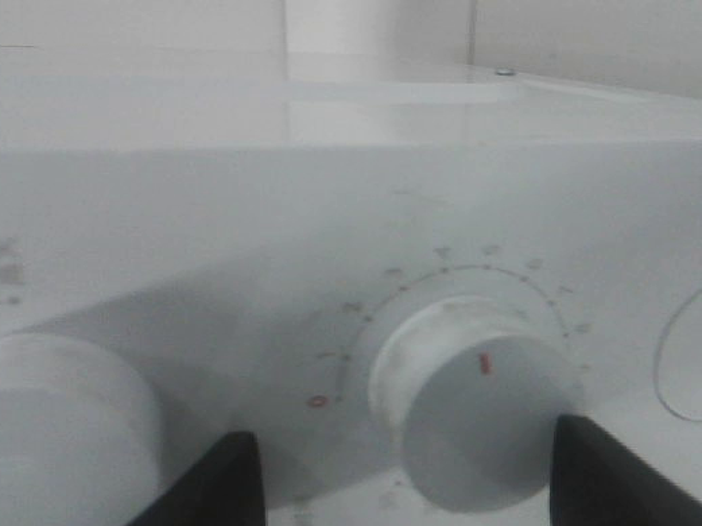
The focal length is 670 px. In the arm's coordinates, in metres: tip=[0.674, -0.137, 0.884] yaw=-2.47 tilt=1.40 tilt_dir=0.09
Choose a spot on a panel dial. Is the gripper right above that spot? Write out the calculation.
Panel dial: pixel (477, 420)
Where the gripper would land: (445, 474)
Offset right in the picture ~ 0.011 m
Offset up in the picture ~ 0.009 m
Picture right, in the arm's axes = (cos(yaw), sin(yaw)) = (cos(-2.47), sin(-2.47)) = (-0.783, -0.622)
Picture up, in the arm's axes = (-sin(yaw), cos(yaw)) = (0.622, -0.783)
Move = offset right * picture right + offset up * picture up = 0.011 * (-0.783, -0.622) + 0.009 * (0.622, -0.783) = (-0.003, -0.014) m
New position = tip + move = (0.674, -0.137) + (-0.003, -0.014) = (0.671, -0.151) m
Distance to move = sqrt((-0.003)**2 + (-0.014)**2) = 0.014 m
Lined up (within 0.02 m)? 0.014 < 0.02, so yes
